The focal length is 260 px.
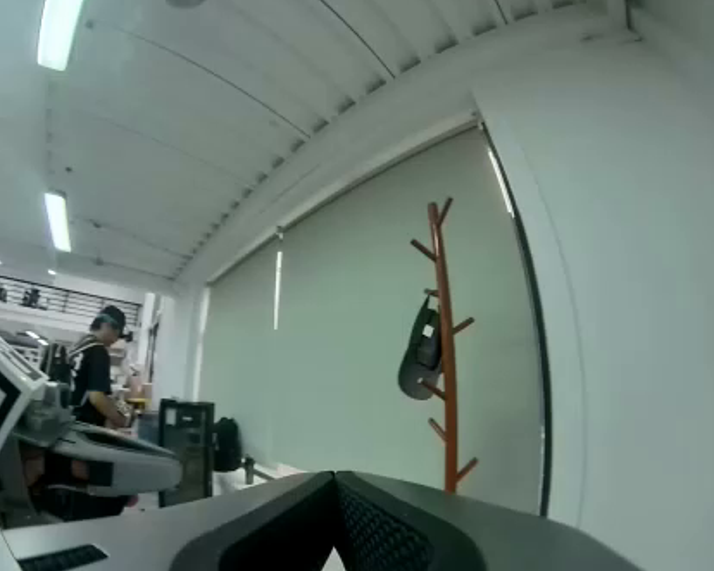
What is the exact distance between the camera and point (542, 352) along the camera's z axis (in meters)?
0.887

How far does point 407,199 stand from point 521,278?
2.643 ft

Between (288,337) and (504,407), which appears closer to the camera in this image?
(504,407)

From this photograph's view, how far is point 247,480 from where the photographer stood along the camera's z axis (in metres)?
1.584

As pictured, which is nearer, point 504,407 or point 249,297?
point 504,407

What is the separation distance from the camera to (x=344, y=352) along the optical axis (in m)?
1.529

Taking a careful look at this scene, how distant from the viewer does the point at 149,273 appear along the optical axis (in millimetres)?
3595

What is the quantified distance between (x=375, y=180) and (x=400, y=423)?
153.4 centimetres

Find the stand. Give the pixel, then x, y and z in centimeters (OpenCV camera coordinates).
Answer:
[445,345], at (23.2, 15.1, 64.5)

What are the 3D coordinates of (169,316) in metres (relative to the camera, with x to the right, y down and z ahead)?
(-3.292, 0.432, 3.958)

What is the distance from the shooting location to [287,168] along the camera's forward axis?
2.142 metres

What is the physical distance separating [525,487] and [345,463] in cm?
95.8

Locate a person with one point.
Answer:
(104, 376)

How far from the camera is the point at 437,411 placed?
107.7 centimetres

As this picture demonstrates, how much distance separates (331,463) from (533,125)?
201.4 centimetres

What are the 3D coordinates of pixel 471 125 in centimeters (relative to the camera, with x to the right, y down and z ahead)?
(65.6, -94.6, 138.9)

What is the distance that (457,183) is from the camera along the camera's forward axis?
1.363 metres

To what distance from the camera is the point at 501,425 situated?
0.893 m

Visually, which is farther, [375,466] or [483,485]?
[375,466]
